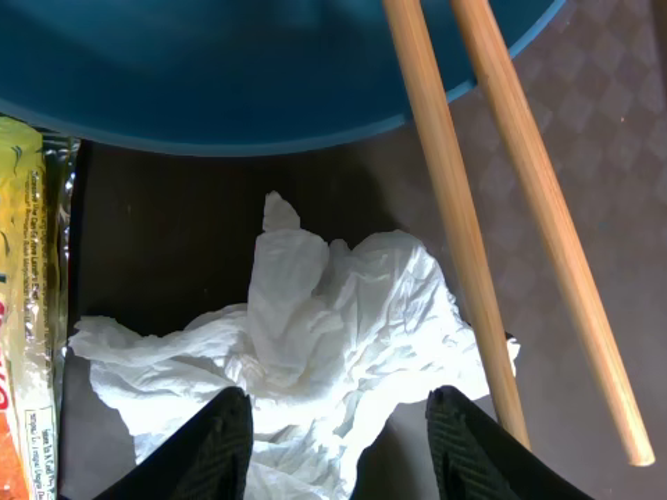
Operator: If the image were rotated by four quarter turns, would the light blue bowl near (179,77) sit on the right or left?
Robot: Left.
Operator: To get the light blue bowl near (179,77) more centred, should the arm rotate the camera a bit right?
Robot: No.
